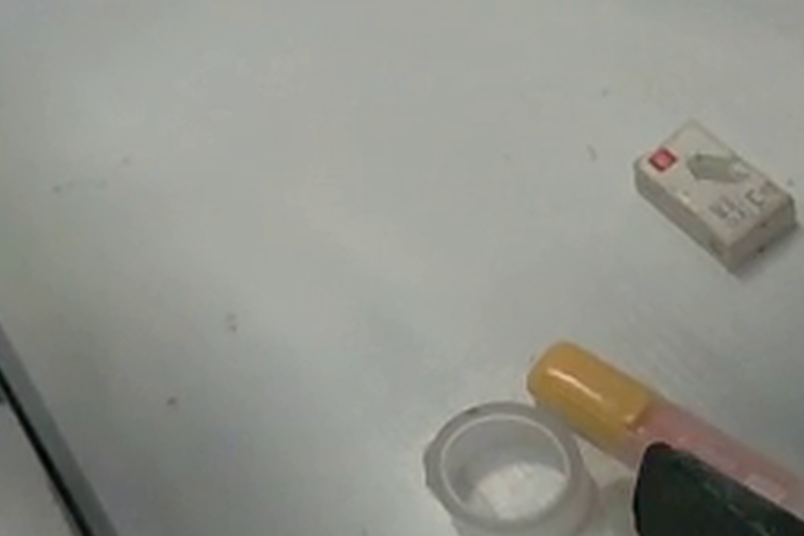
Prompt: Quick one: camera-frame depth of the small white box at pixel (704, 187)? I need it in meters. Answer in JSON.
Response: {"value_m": 0.448}

